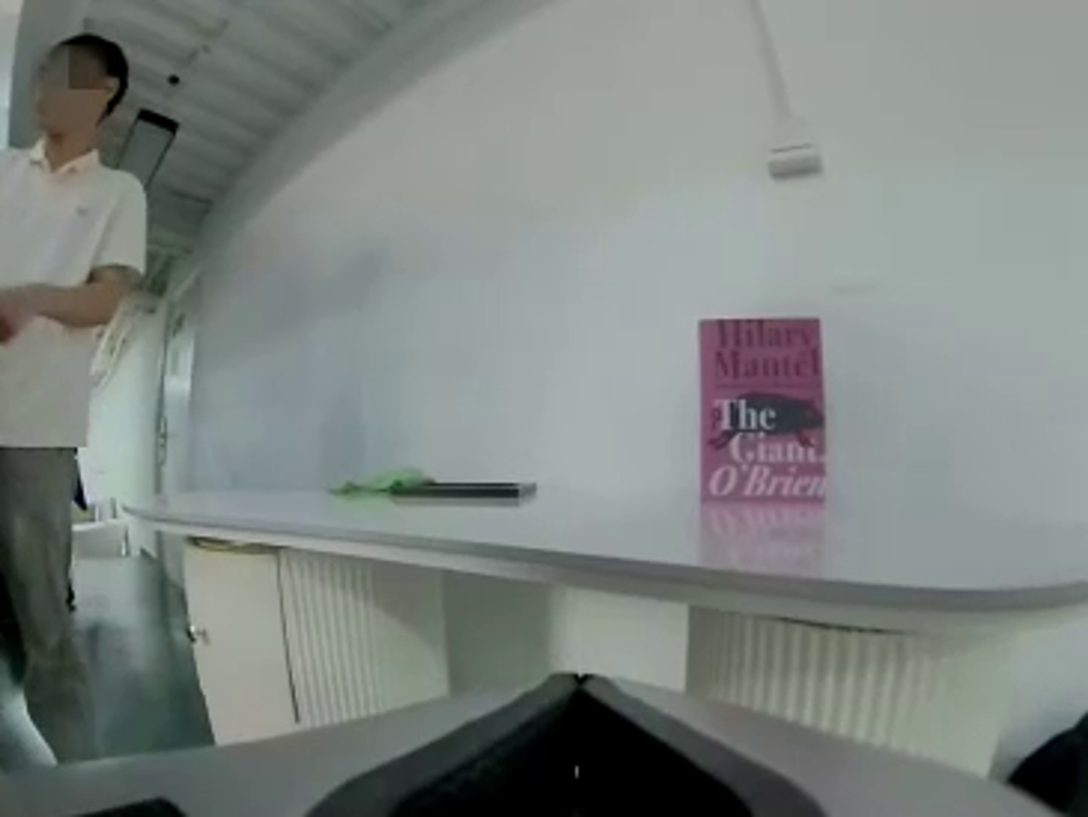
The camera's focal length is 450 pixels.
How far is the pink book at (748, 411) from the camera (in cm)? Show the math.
Physical span ≈ 15.2 cm
Edge pixels: (702, 413), (824, 410)
Span in pixels = √((824 - 702)² + (413 - 410)²) = 122 px
Distance = focal length × physical span / span in pixels = 450 × 15.2 / 122 = 56.1 cm
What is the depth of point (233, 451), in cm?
159.9
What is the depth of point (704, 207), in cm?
70.8
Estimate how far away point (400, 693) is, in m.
0.562
